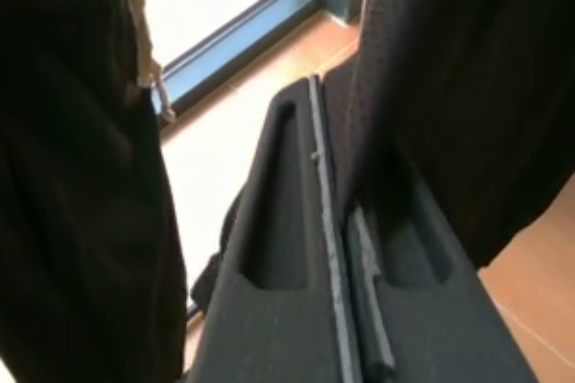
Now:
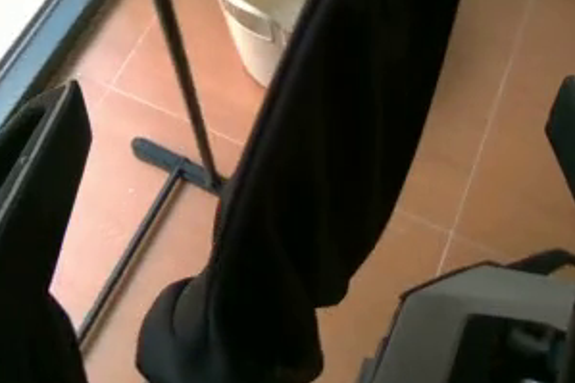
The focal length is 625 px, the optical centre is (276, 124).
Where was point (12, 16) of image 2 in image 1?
[201, 24]
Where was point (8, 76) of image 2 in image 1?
[179, 75]
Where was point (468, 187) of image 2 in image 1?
out of view
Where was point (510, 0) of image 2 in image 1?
out of view
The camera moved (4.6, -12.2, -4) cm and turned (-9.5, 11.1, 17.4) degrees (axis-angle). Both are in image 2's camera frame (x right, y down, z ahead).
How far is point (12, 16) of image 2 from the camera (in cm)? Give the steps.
In image 1: (201, 24)
Lens distortion: small
Corrected for the turn = (201, 24) rotated by (9.5, -11.1, -17.4) degrees = (24, -43)
Shift in y = -43 − 16 = -59 px
Pixels from centre = -43 − 124 = -167 px
Depth = (focal length × move down − pixels from centre × move ahead) / shift = (625 × (-12.2) − (-167) × (-4)) / (-59) = (-7625 − 668) / (-59) = -8293 / (-59) = 140.6 cm
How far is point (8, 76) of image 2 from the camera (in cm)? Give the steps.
In image 1: (179, 75)
Lens distortion: small
Corrected for the turn = (179, 75) rotated by (9.5, -11.1, -17.4) degrees = (19, 18)
Shift in y = 18 − 76 = -58 px
Pixels from centre = 18 − 124 = -106 px
Depth = (focal length × move down − pixels from centre × move ahead) / shift = (625 × (-12.2) − (-106) × (-4)) / (-58) = (-7625 − 424) / (-58) = -8049 / (-58) = 138.8 cm
